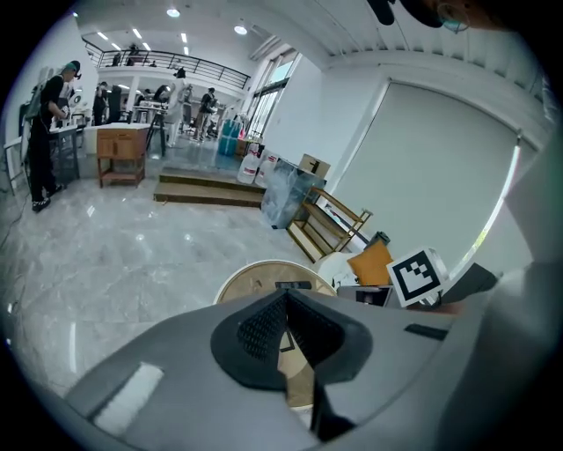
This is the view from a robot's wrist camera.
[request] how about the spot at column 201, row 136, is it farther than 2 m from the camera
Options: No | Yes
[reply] Yes
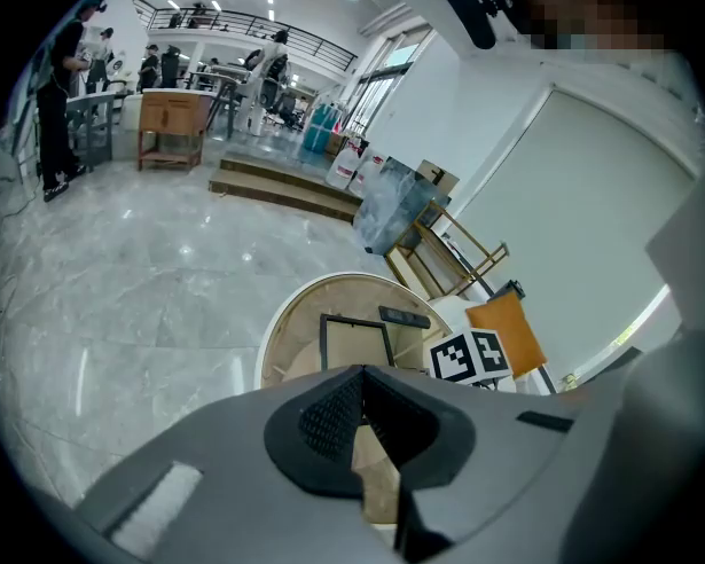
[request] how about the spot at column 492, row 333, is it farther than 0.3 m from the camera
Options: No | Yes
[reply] No
